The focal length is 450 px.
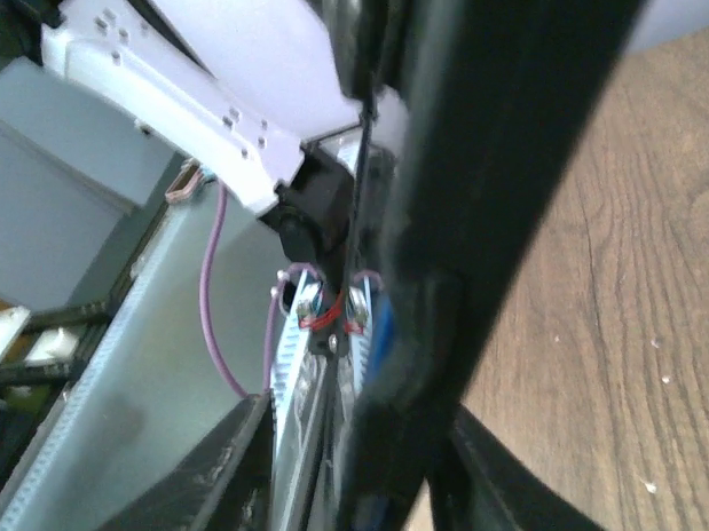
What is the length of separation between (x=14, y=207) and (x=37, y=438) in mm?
2863

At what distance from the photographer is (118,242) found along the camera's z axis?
3.109 m

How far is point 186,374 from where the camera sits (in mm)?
543

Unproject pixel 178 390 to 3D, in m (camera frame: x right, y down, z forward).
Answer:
(-0.211, 0.150, 0.532)

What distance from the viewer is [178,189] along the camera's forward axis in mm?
863

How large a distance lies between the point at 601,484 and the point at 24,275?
3.417 m

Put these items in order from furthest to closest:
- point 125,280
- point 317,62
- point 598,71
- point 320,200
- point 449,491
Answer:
point 125,280 → point 317,62 → point 320,200 → point 449,491 → point 598,71

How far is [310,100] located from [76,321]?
54.1 cm

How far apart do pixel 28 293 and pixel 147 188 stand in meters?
1.064

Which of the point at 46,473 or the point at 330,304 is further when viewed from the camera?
the point at 46,473

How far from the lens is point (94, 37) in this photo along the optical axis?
0.303 meters

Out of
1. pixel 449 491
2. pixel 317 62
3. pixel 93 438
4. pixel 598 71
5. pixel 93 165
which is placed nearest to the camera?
pixel 598 71

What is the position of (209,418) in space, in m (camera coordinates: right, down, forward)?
(-0.156, 0.164, 0.478)

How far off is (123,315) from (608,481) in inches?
27.24

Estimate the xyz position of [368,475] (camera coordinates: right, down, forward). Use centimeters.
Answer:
(0.2, 2.8, 5.9)

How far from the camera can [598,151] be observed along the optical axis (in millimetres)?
430

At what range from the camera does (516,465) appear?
0.064m

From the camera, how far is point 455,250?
0.040m

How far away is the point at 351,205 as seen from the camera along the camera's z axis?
0.413 m

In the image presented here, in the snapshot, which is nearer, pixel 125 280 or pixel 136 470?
pixel 136 470

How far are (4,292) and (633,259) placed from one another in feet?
11.099

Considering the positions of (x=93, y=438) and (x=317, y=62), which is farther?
(x=317, y=62)

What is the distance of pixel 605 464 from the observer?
27.9cm
